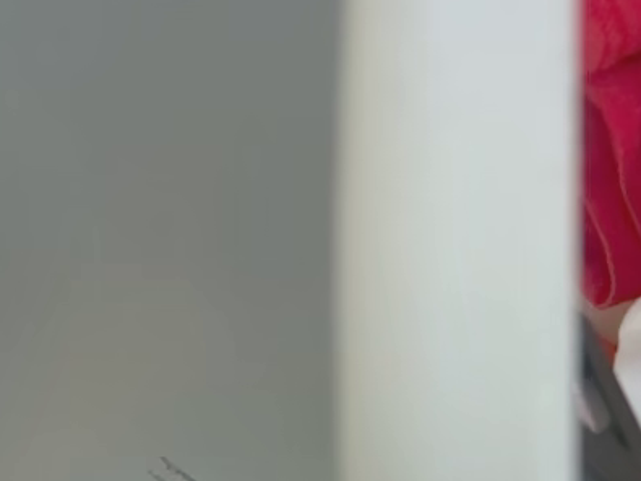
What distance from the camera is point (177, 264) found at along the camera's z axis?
0.33 metres

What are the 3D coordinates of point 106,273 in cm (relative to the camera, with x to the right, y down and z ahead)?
(-8.2, 1.3, 33.3)

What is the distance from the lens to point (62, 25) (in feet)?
1.08

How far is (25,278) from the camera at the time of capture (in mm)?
332

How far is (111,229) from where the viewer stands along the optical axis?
0.33m

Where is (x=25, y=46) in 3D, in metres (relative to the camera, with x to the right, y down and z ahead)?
(-0.109, -0.073, 0.328)

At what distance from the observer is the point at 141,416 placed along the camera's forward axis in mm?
312

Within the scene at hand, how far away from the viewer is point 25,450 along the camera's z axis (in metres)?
0.33

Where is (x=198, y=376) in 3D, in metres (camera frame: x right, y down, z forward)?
(-0.045, 0.052, 0.314)

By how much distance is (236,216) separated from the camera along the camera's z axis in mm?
336

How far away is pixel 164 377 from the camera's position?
0.32m

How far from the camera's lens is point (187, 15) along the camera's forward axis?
1.090 ft
